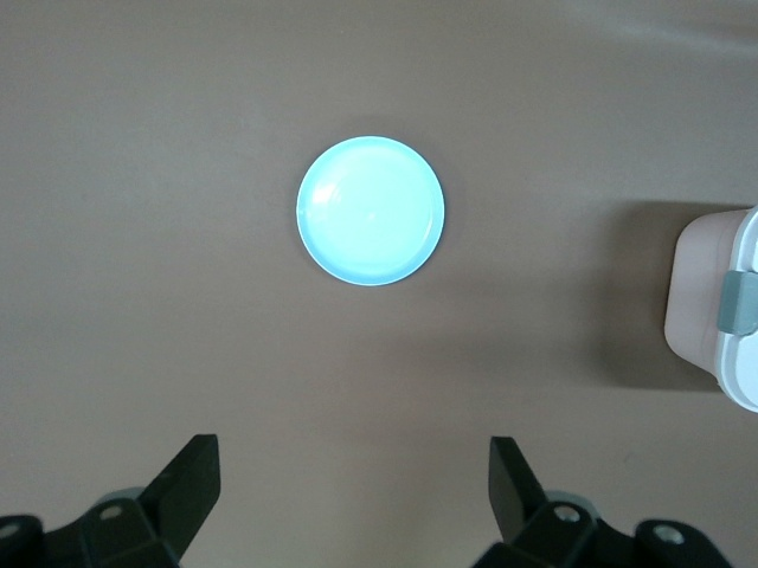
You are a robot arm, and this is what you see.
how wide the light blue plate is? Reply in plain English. It's about 0.187 m across.
